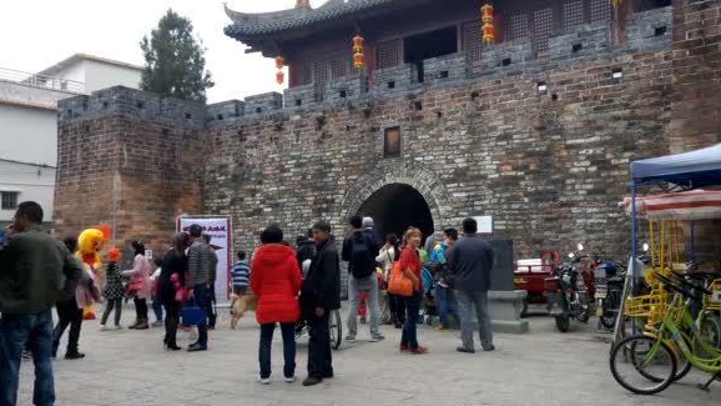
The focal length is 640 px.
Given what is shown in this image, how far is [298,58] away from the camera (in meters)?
17.3

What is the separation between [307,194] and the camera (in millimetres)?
13898

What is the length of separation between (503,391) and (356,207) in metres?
8.71

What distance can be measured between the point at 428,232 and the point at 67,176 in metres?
8.66

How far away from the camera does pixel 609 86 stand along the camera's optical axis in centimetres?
1056

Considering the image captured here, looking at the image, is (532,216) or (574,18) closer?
(532,216)

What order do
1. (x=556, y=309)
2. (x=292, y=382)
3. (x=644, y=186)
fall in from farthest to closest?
(x=644, y=186) > (x=556, y=309) > (x=292, y=382)

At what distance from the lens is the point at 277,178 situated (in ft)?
47.3

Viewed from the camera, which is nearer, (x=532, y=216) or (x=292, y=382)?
(x=292, y=382)

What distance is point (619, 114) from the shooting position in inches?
410

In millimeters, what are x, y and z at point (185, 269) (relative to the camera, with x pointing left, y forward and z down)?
(1893, 6956, 714)

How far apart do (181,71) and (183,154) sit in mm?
8227

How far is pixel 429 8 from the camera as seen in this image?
15.0 meters

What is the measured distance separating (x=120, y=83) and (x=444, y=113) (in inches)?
905

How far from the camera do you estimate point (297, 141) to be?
14.2 m

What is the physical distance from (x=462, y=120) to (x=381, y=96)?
1.92 metres

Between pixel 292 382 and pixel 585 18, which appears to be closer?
pixel 292 382

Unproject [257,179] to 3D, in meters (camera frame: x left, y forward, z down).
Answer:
(2.35, 14.69, -0.54)

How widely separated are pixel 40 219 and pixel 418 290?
362cm

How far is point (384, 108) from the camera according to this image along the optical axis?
512 inches

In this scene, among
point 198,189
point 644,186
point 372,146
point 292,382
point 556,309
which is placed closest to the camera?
point 292,382

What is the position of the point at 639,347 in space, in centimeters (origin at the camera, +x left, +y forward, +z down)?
(-198, 456, 103)

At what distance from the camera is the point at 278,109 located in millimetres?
14513
